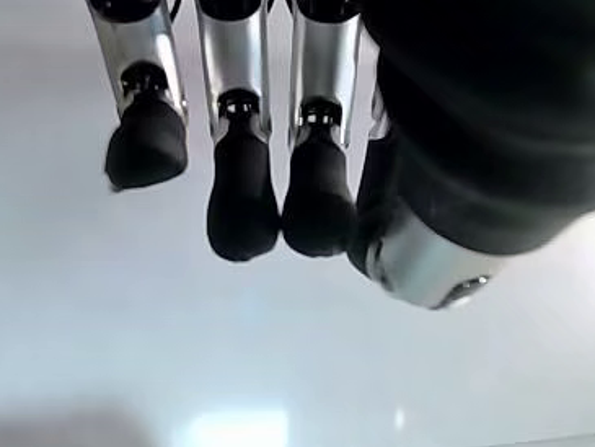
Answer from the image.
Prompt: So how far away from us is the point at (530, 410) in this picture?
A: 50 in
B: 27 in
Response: A

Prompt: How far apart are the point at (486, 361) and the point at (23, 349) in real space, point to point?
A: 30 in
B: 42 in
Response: B

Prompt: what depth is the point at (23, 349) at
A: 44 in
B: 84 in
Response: A

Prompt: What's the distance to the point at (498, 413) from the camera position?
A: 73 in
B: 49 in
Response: B

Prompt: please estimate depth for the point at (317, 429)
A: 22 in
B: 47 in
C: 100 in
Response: B

